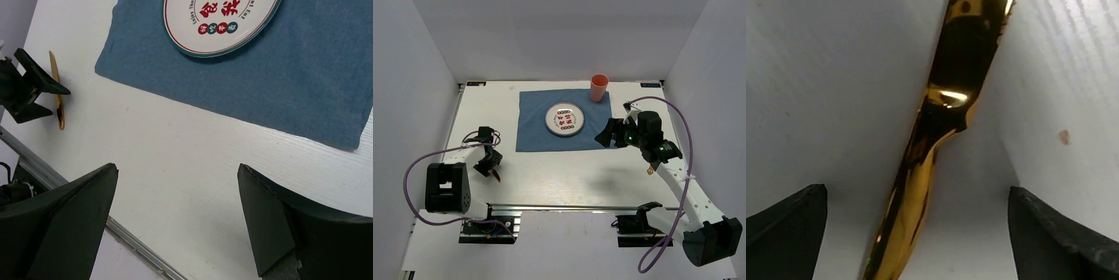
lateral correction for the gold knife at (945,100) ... right
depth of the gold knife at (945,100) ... 4.9 inches
